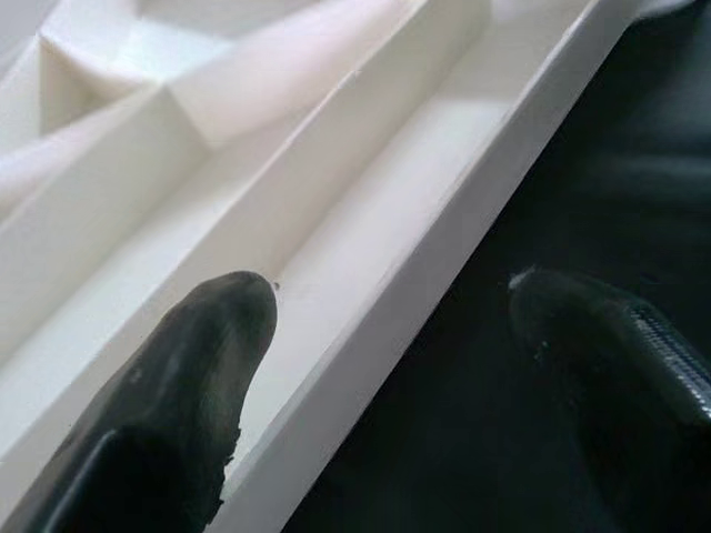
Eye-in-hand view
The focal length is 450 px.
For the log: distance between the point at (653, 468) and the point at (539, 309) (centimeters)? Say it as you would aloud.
Three centimetres.
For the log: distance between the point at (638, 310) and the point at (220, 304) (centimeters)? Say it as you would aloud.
Seven centimetres.
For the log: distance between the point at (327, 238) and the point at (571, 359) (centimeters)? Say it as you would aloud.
Eleven centimetres.
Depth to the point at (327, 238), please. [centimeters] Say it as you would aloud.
Seventeen centimetres.
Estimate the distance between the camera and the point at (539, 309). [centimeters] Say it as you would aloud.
Nine centimetres.
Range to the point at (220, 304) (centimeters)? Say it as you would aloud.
Eight centimetres.
